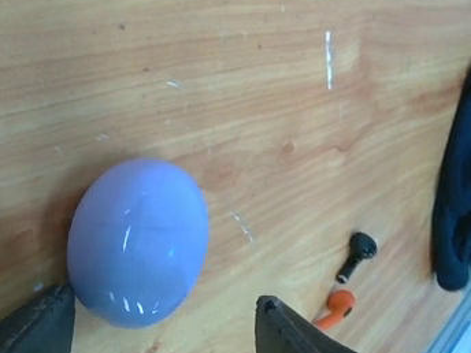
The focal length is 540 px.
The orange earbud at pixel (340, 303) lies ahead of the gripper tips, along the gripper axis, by 0.08 meters.
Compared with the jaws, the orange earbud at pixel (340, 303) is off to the right.
